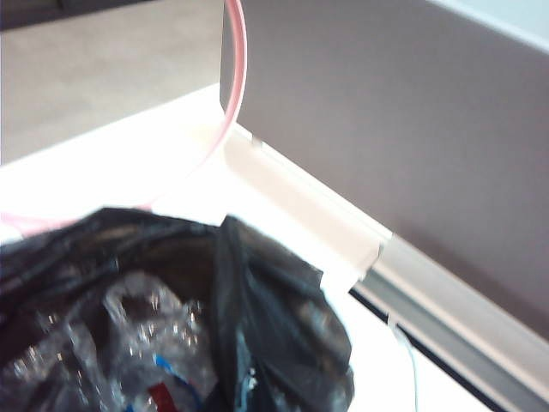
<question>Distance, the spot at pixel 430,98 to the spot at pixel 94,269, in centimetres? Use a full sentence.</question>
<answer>A straight line from the spot at pixel 430,98 to the spot at pixel 94,269 would be 42.2 centimetres long.</answer>
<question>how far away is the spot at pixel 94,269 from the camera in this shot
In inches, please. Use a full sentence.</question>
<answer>The range from the camera to the spot at pixel 94,269 is 9.2 inches.</answer>
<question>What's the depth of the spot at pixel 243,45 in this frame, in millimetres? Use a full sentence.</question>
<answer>The camera is separated from the spot at pixel 243,45 by 298 millimetres.</answer>
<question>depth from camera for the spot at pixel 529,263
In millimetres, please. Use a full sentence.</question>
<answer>The spot at pixel 529,263 has a depth from the camera of 498 millimetres.</answer>
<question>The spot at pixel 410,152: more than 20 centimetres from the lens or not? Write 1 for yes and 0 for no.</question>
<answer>1</answer>
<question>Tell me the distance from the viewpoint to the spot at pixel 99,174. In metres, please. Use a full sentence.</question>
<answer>The camera is separated from the spot at pixel 99,174 by 0.652 metres.</answer>
